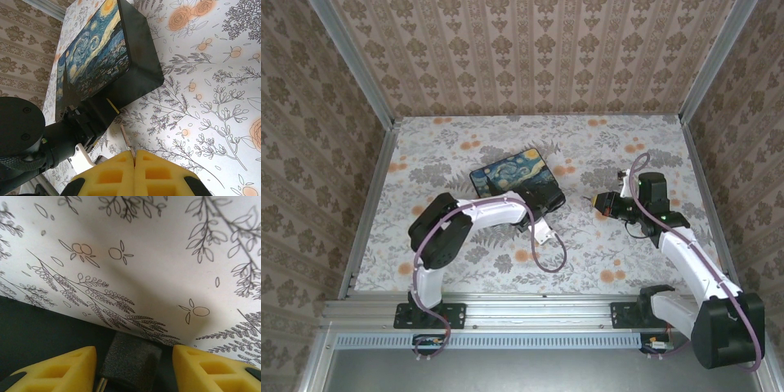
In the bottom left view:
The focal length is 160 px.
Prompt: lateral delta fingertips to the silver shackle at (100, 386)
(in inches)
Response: Looks like 0.8 inches to the left.

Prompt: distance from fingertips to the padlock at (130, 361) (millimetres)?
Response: 10 millimetres, roughly.

